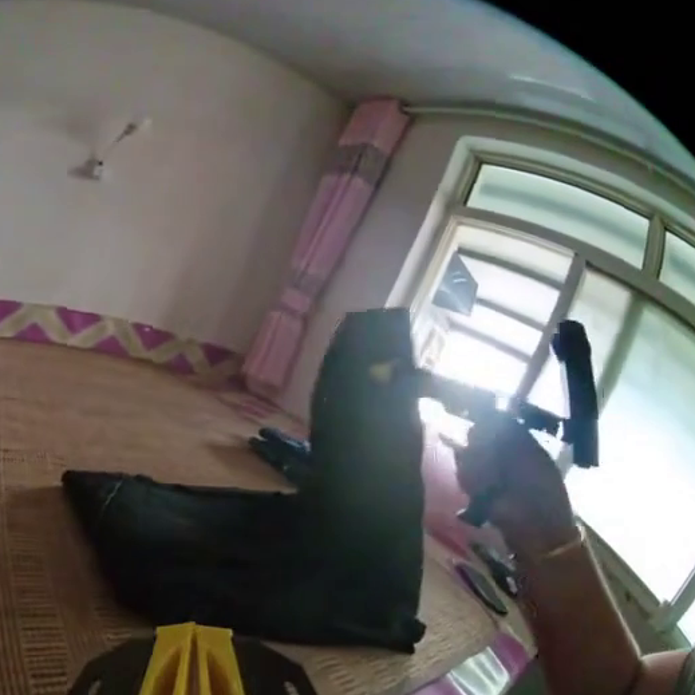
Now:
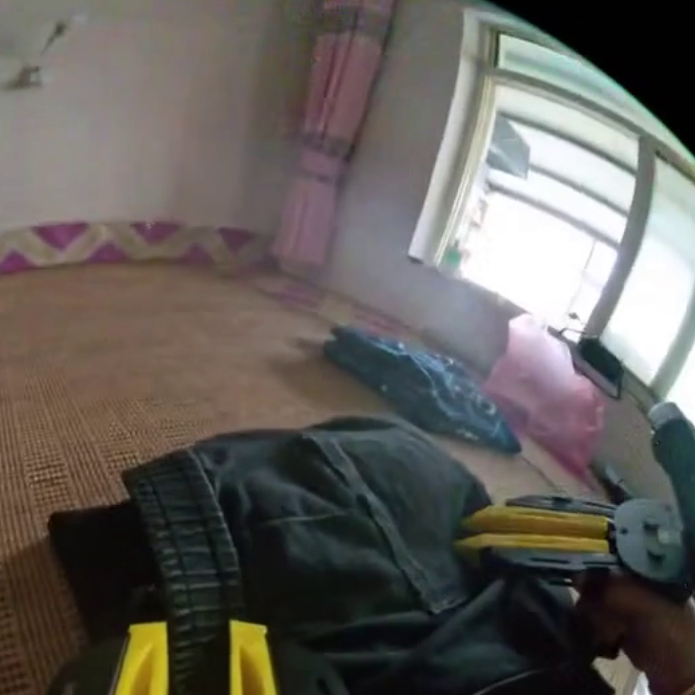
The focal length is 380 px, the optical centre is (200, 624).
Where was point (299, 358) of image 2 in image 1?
[229, 444]
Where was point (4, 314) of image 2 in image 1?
[29, 372]
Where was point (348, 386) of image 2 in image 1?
[259, 465]
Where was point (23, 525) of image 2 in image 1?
[42, 478]
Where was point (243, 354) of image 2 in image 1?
[191, 436]
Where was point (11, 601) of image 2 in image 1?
[32, 503]
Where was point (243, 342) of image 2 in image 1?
[194, 429]
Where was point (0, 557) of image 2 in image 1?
[28, 487]
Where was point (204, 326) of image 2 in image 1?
[170, 414]
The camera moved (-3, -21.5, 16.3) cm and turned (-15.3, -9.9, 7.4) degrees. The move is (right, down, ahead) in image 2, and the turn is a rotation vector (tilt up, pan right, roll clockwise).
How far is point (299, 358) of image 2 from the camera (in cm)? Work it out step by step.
In image 1: (229, 444)
Lens distortion: too large to triangulate
Depth ≈ 56.2 cm
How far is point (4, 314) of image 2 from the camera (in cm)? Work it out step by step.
In image 1: (29, 372)
Lens distortion: too large to triangulate
Depth ≈ 59.5 cm
